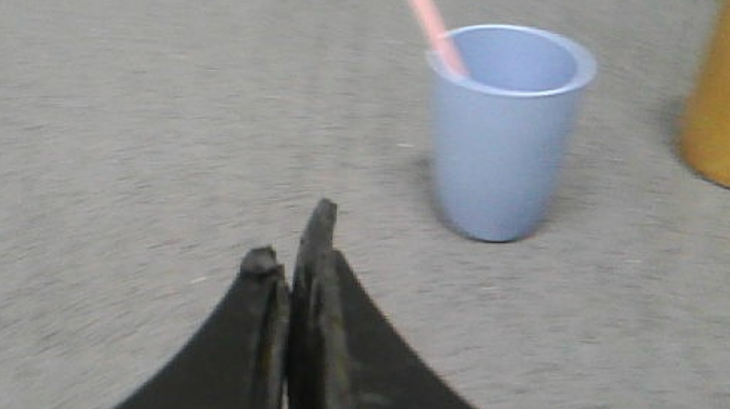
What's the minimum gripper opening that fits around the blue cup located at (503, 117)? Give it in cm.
7.1 centimetres
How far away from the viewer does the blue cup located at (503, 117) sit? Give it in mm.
352 millimetres
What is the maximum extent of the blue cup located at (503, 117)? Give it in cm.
12.0 centimetres
